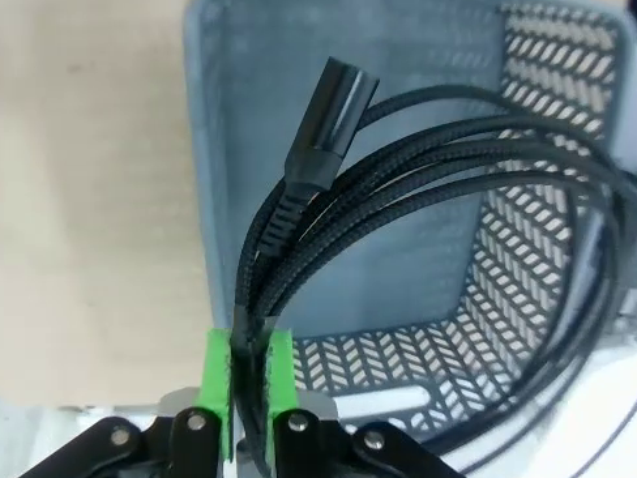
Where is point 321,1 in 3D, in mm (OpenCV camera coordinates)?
(3, -148, 272)

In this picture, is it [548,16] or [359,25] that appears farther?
[359,25]

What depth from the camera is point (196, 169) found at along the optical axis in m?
0.188

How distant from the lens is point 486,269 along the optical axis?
1.221ft

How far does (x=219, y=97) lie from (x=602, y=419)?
28.41 inches

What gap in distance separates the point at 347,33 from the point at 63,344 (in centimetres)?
34.4

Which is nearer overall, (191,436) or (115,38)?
(191,436)

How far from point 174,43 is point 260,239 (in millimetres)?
206

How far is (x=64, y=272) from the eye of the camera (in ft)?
1.105

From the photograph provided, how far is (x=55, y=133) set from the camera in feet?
0.930

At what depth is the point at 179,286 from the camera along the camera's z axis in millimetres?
364

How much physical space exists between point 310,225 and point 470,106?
0.248 metres

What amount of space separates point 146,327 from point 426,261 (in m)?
0.242

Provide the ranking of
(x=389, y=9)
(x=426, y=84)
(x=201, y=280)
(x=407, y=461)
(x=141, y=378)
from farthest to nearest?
(x=141, y=378) → (x=201, y=280) → (x=426, y=84) → (x=389, y=9) → (x=407, y=461)

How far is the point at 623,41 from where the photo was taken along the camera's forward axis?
0.196 m

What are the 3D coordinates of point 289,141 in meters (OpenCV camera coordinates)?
(-0.020, -0.066, 0.316)

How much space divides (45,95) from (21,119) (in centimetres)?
2.5

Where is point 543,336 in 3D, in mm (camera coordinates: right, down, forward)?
(156, 67, 299)

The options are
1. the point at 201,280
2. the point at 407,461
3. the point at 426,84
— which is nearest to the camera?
the point at 407,461

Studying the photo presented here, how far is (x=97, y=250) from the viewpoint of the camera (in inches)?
13.13

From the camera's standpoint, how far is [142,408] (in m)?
0.429

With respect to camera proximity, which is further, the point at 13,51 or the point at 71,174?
the point at 71,174

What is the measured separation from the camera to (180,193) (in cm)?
32.5
